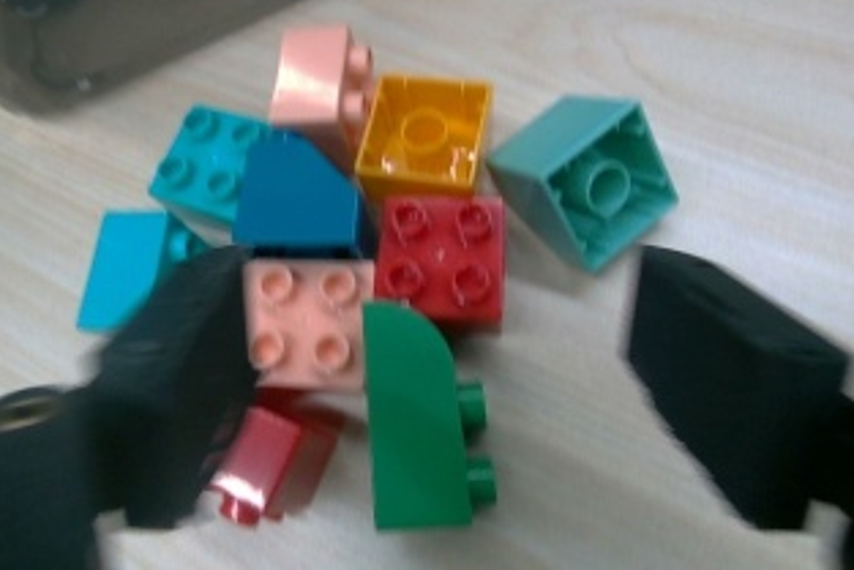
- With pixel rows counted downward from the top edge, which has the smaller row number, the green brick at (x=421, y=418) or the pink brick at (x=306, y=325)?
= the pink brick
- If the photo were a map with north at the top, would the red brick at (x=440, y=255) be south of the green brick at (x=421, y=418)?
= no
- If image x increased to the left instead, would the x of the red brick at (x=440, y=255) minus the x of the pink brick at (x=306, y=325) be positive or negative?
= negative
